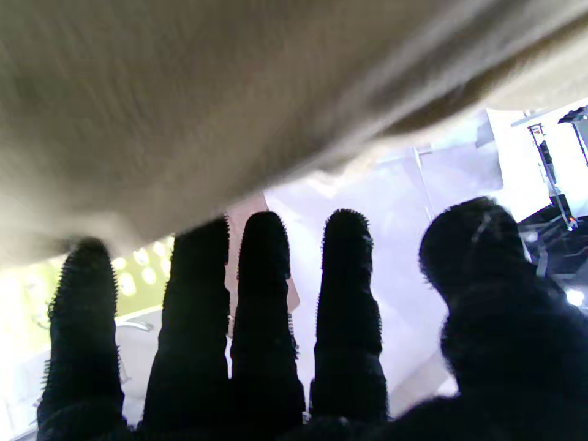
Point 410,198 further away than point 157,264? yes
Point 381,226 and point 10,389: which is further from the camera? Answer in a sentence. Point 381,226 is the more distant one.
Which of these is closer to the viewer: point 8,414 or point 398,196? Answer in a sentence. Point 8,414 sits closer.
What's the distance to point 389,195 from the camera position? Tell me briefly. 81.4 centimetres or so.
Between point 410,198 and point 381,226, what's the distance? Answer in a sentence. My estimate is 13.1 centimetres.
